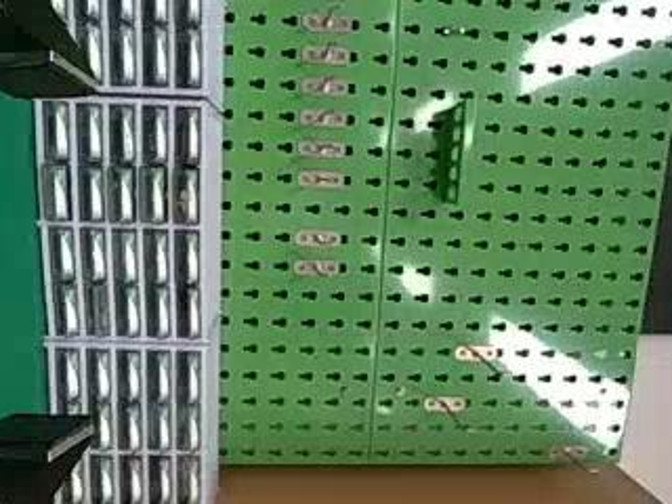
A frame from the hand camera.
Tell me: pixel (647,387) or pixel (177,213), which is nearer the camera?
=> pixel (177,213)
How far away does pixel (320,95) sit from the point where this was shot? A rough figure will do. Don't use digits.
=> seventy-four centimetres
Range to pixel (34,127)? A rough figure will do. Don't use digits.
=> fifty-six centimetres
